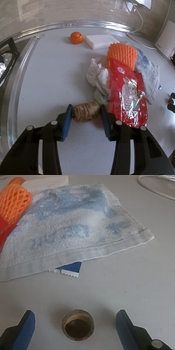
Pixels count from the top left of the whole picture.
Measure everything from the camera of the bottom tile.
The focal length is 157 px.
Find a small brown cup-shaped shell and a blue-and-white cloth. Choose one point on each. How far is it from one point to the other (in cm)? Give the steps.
Small brown cup-shaped shell: pixel (78, 326), depth ~ 11.1 cm
Blue-and-white cloth: pixel (73, 228), depth ~ 16.8 cm
Offset across the image ~ 8.9 cm
Depth offset = 16.8 - 11.1 = 5.7 cm
Total distance = sqrt(offset across the image**2 + depth offset**2) = sqrt(8.9**2 + 5.7**2) = 10.6 cm
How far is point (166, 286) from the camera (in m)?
0.135
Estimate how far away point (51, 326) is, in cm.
12.4
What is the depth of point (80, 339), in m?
0.107
